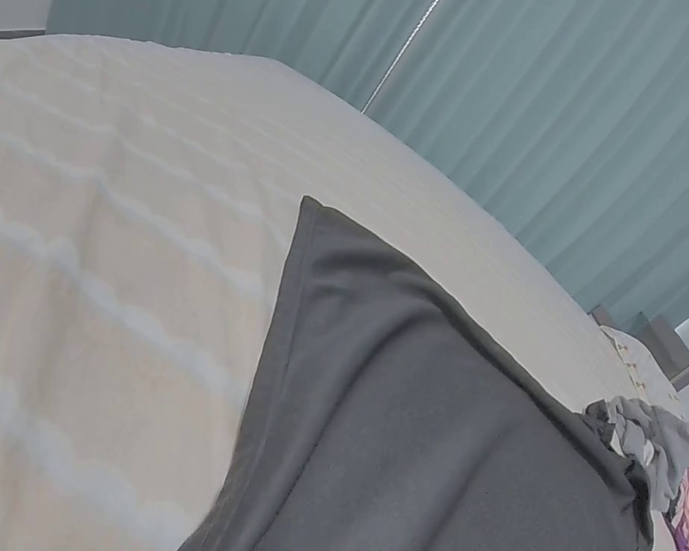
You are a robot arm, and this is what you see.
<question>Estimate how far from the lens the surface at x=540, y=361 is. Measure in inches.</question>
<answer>Around 21.5 in</answer>
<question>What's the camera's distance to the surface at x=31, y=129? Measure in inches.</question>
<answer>Around 9.1 in</answer>
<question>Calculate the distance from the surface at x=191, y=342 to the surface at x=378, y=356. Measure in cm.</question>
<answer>Around 13.1 cm</answer>
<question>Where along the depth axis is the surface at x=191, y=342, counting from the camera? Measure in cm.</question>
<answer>Around 18.1 cm</answer>
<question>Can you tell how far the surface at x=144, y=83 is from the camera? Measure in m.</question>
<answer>Around 0.434 m</answer>
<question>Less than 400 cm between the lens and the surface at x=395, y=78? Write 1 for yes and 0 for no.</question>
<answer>1</answer>
